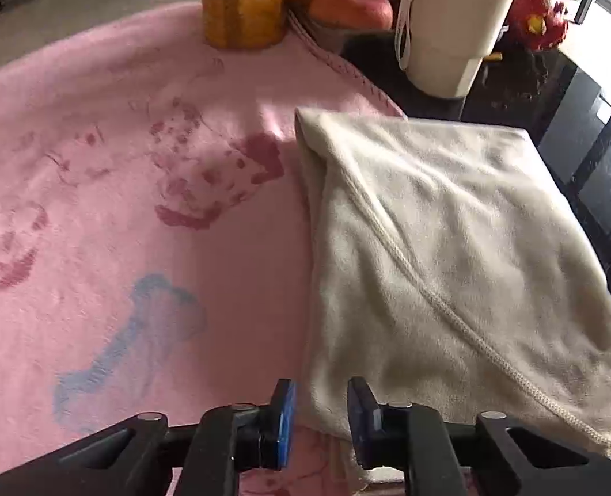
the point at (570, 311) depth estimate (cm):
22.0
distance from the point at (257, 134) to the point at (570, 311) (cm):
26.1
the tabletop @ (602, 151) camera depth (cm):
37.2
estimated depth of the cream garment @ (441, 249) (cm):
23.8
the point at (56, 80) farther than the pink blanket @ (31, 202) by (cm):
10.4
